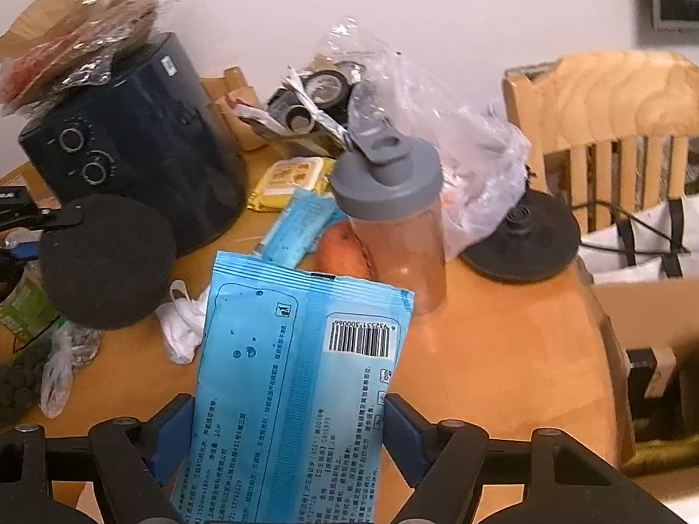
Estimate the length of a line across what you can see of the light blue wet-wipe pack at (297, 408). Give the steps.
Physical size ≈ 6.2 cm
Edge pixels: (195, 389), (380, 424)
Apparent size = √((380 − 195)² + (424 − 389)²) = 188 px
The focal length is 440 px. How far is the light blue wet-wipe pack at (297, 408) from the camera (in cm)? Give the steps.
Depth = focal length × physical size / apparent size = 440 × 6.2 / 188 = 14.5 cm
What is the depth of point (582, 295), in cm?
37.0
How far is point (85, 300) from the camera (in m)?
0.33
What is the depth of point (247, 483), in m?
0.13
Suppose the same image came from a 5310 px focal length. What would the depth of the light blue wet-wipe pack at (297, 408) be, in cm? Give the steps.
Depth = focal length × physical size / apparent size = 5310 × 6.2 / 188 = 175.1 cm
